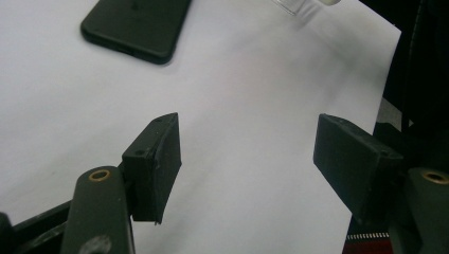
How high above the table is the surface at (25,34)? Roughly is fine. 0 centimeters
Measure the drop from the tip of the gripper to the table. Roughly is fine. 7 centimeters
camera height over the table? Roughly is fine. 16 centimeters
